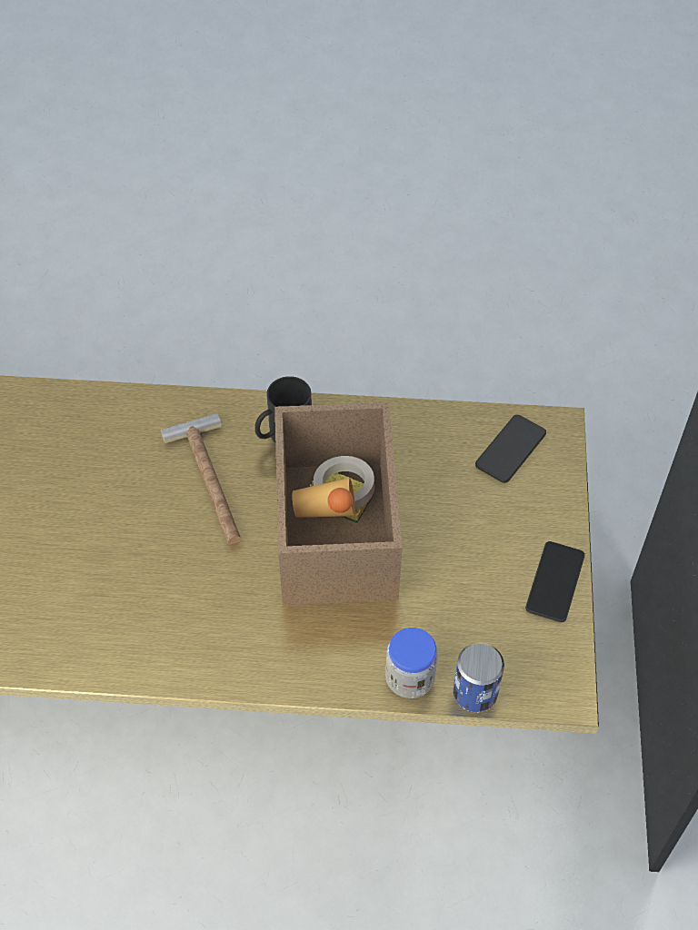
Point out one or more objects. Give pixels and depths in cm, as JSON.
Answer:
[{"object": "hammer", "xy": [206, 468], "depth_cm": 236.2}, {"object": "cup", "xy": [318, 499], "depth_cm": 222.1}]

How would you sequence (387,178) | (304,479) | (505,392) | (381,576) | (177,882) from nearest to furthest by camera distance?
(381,576) → (304,479) → (177,882) → (505,392) → (387,178)

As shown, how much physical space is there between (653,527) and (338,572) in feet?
3.000

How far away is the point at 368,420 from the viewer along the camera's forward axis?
7.498 feet

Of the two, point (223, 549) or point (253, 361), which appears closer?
point (223, 549)

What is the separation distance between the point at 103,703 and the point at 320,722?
47.7 cm

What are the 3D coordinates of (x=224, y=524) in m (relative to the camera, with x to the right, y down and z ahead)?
(-0.220, 0.105, 2.293)

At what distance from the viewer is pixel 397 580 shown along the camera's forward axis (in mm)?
2179

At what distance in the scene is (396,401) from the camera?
2.484m

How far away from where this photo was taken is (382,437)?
229.9 cm

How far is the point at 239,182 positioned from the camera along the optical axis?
3.784m

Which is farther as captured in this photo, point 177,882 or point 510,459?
point 177,882

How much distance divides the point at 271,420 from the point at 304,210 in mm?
1487

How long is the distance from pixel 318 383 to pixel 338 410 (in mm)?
1096

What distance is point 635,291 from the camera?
11.602ft

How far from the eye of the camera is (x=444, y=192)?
3759mm

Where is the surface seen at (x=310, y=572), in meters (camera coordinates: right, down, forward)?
(-0.064, 0.178, 2.142)

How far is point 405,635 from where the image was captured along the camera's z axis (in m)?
2.075
